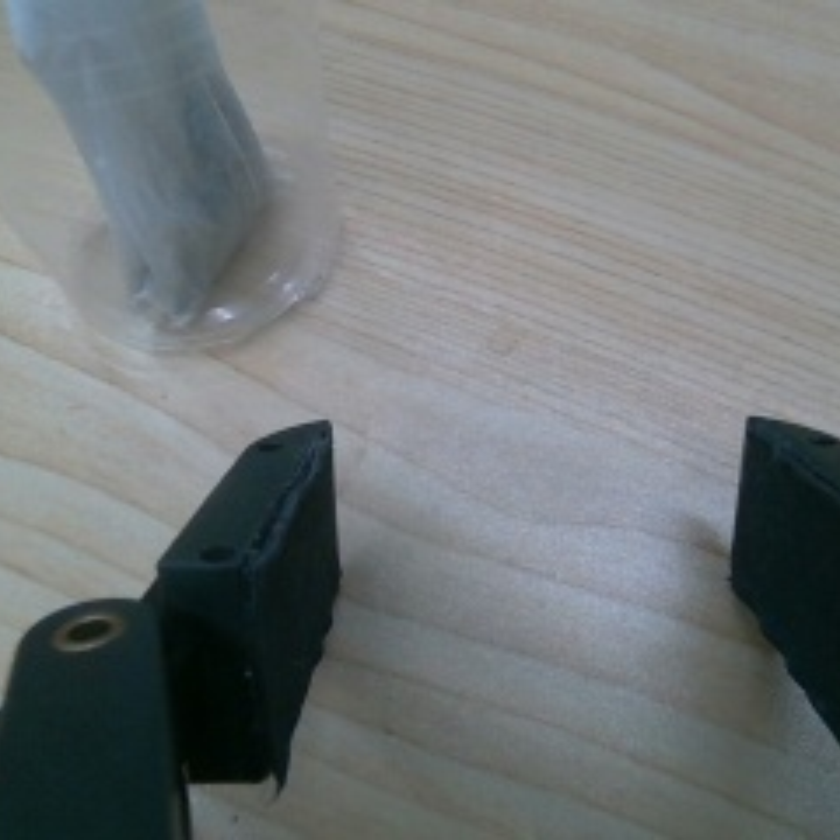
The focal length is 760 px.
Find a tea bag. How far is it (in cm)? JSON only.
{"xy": [120, 57], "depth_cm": 9.9}
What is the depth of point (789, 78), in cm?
16.7
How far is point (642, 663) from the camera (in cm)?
10.1
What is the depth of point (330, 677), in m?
0.100
